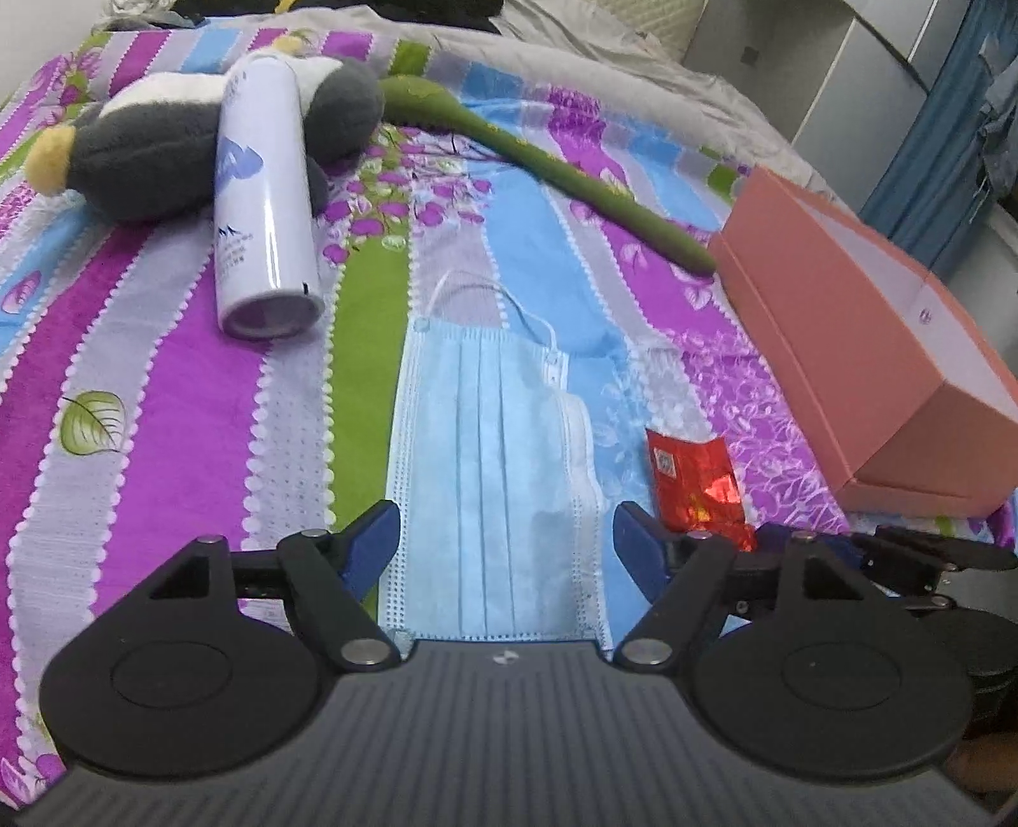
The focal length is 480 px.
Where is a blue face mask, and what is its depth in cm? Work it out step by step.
Location: (493, 486)
Edge pixels: (390, 457), (592, 464)
Apparent span = √((592 - 390)² + (464 - 457)²) = 202 px
True span ≈ 9.2 cm
Distance = focal length × true span / apparent span = 480 × 9.2 / 202 = 21.9 cm
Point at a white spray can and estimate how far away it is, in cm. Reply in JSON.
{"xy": [266, 250], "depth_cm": 20.8}
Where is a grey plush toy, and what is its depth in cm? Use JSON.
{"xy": [139, 153], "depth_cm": 19.8}
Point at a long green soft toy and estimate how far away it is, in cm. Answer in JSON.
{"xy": [415, 102], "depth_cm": 45.3}
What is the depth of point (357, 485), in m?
0.189
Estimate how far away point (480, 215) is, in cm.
36.5
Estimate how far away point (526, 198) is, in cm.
41.6
